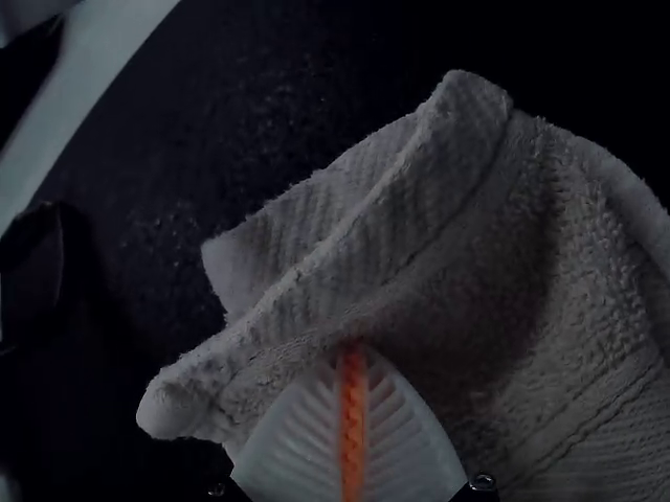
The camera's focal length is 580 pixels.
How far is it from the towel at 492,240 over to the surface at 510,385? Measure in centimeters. It comes to 3.5 cm.
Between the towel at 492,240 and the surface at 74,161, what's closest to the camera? It's the towel at 492,240.
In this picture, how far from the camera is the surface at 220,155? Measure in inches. Estimated at 9.6 in.
